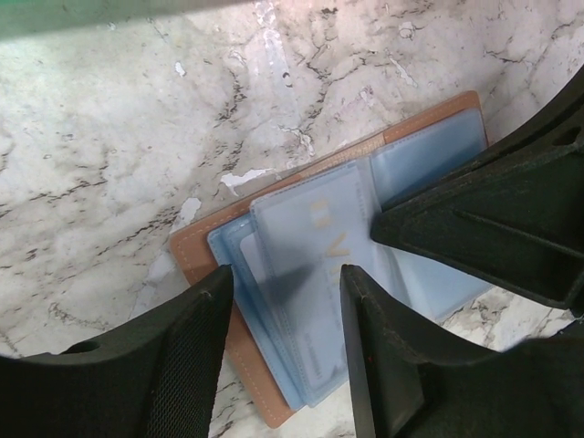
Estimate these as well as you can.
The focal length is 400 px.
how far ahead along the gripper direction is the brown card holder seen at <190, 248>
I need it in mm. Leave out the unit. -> 9
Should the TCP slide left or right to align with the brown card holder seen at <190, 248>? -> left
